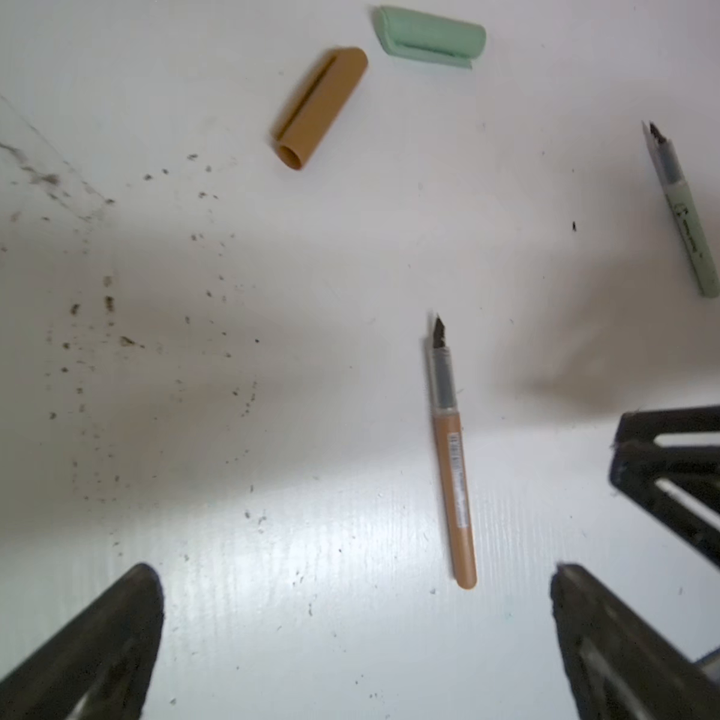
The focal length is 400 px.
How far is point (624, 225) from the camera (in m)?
0.257
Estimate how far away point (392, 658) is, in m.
0.185
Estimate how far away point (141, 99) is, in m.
0.149
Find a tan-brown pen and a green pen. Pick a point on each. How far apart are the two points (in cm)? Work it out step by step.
Tan-brown pen: at (446, 418), depth ≈ 19.7 cm
Green pen: at (662, 153), depth ≈ 26.4 cm
Gap in the image plane ≈ 22.0 cm
Depth gap = 26.4 - 19.7 = 6.7 cm
Total distance = √(gap in the image plane² + depth gap²) = √(22.0² + 6.7²) = 23.0 cm
